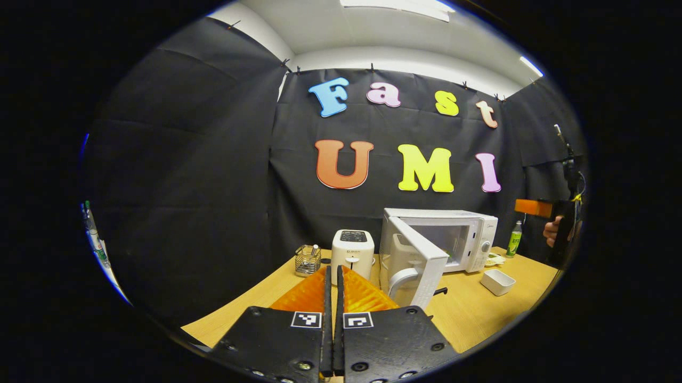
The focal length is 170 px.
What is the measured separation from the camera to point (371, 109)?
3.054 feet

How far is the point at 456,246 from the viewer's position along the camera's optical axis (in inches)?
20.07

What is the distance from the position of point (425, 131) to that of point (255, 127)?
3.248 ft

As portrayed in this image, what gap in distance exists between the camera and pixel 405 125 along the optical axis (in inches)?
35.66

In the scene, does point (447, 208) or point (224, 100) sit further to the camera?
point (447, 208)

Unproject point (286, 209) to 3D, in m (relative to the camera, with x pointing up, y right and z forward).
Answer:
(-0.098, -0.298, 0.934)

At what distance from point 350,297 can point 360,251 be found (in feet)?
1.246

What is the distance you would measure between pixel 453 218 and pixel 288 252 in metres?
0.865

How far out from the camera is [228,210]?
2.181ft

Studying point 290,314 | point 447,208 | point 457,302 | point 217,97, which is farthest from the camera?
point 447,208

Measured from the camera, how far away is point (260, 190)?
0.844 metres

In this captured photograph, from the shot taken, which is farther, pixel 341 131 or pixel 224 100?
pixel 341 131

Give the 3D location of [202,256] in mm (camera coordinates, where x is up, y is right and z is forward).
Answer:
(-309, -593, 514)

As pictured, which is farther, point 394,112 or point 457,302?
point 394,112

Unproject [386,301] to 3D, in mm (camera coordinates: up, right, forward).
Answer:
(-77, 30, 85)

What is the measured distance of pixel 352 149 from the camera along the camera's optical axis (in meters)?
0.925

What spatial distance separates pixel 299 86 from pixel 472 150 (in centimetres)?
128.6

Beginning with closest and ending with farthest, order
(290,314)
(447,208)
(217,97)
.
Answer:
(290,314)
(217,97)
(447,208)

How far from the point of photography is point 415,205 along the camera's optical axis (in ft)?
2.879

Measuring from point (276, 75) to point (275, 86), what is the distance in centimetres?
11.8

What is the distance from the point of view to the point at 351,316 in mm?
67

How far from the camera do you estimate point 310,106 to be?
0.949 meters

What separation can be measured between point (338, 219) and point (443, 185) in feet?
2.143
